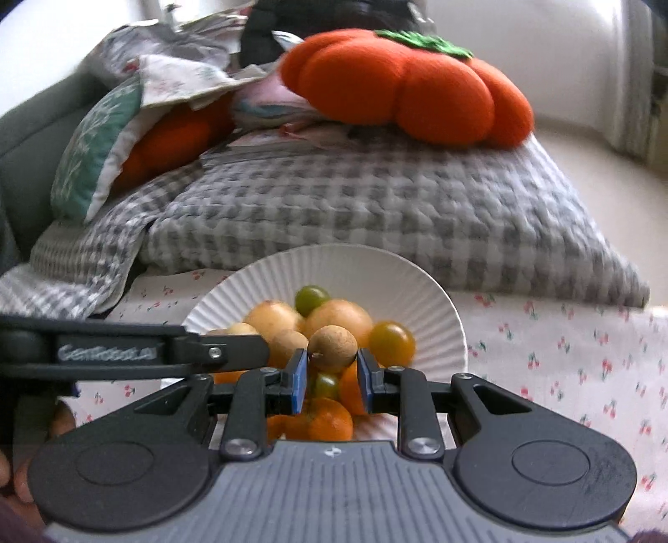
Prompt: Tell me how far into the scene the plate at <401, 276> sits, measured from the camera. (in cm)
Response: 23.2 cm

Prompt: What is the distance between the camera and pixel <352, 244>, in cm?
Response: 27.7 cm

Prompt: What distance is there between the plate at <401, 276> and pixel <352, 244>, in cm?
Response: 6.4 cm

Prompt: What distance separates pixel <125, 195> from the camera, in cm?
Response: 42.8 cm

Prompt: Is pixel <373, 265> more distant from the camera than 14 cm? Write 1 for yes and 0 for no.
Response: 1

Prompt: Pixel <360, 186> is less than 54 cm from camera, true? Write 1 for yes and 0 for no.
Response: 1

